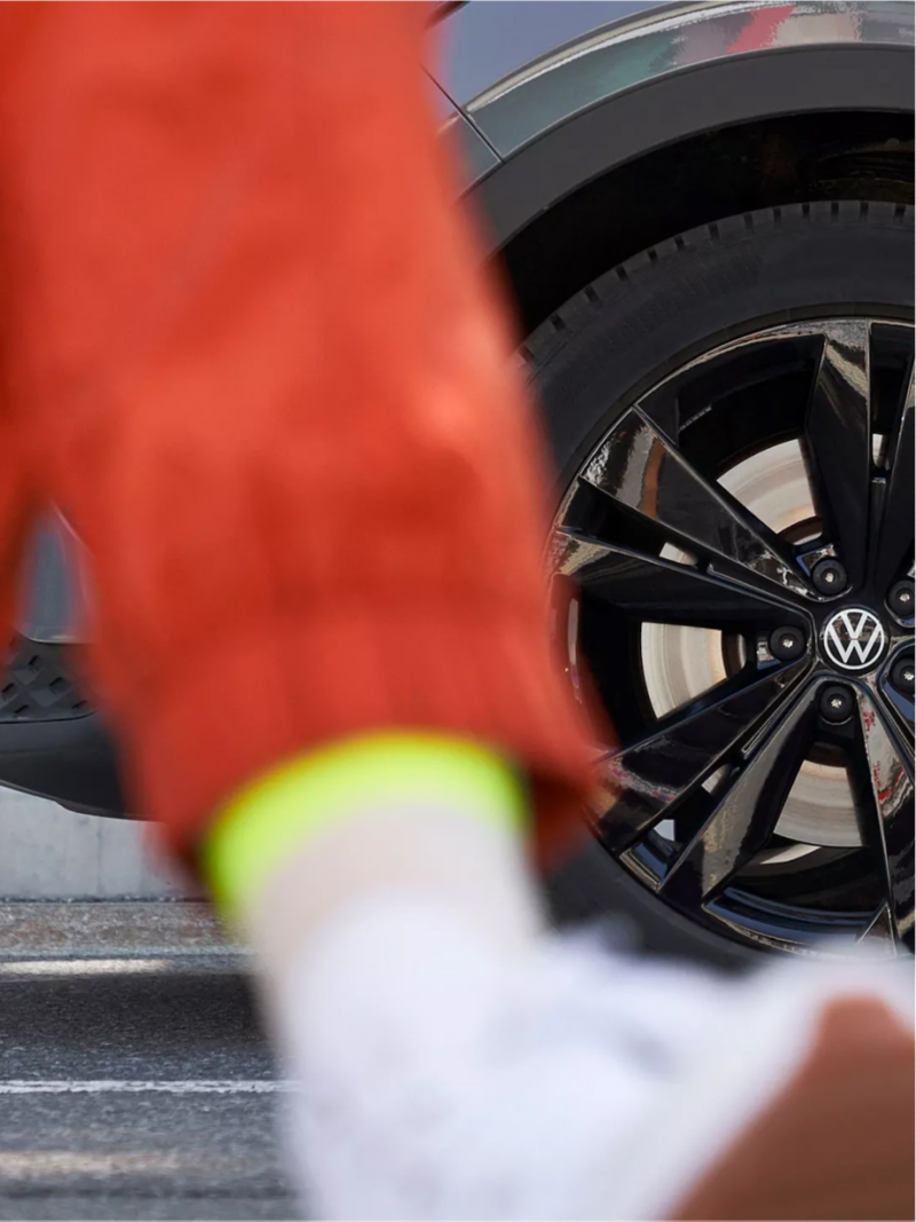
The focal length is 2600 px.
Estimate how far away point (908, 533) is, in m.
1.982
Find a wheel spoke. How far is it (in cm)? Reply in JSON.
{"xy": [842, 440], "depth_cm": 198.6}
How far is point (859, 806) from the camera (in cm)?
199.4
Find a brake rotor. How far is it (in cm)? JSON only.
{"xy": [710, 664], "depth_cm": 200.8}
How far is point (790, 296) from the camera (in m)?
1.964
